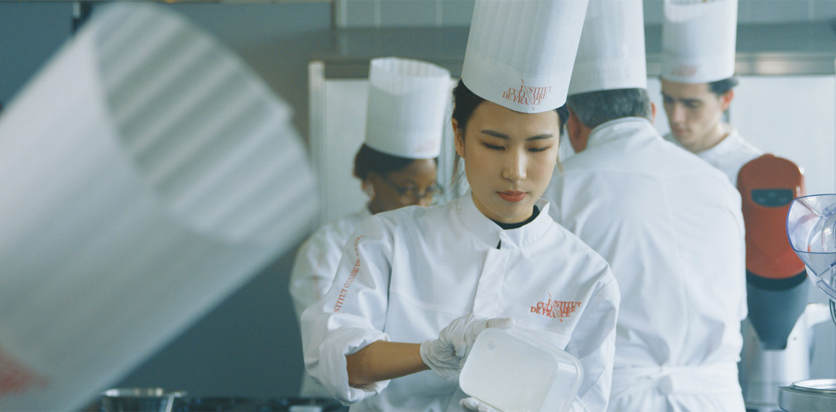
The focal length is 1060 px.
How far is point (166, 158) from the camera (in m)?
1.030
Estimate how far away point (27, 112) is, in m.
1.079
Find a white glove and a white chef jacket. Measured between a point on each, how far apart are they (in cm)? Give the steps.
White glove: pixel (457, 343), depth: about 160.2 cm
White chef jacket: pixel (320, 274), depth: about 264.2 cm
Gap across the image: about 30.4 cm
Depth gap = 264.2 - 160.2 = 104.0 cm
Distance = sqrt(gap across the image^2 + depth gap^2) = sqrt(30.4^2 + 104.0^2) = 108.4 cm
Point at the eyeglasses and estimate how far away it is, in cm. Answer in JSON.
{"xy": [413, 191], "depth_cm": 255.9}
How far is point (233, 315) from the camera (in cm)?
317.9
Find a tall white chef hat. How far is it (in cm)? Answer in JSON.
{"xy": [406, 107], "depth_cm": 248.3}
